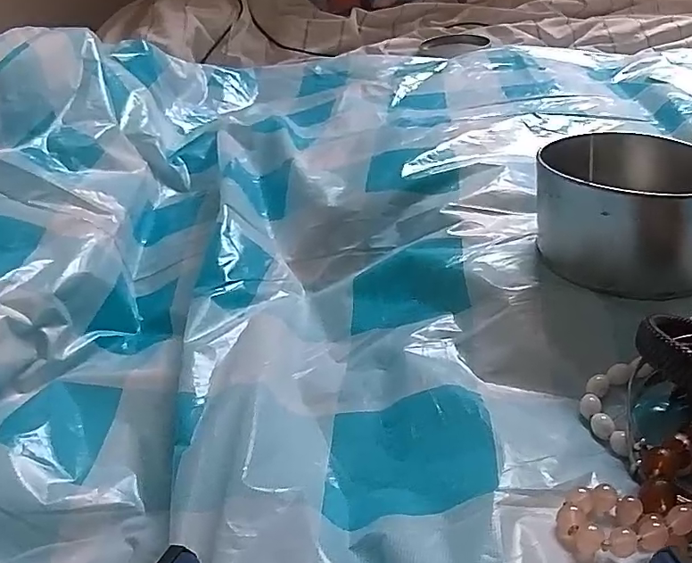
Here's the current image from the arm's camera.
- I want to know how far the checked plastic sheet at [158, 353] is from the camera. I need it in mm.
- Approximately 257 mm.
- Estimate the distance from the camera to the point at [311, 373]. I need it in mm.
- I'd say 220 mm.
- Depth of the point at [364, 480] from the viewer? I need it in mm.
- About 162 mm from the camera.
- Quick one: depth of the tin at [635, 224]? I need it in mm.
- Depth: 201 mm.
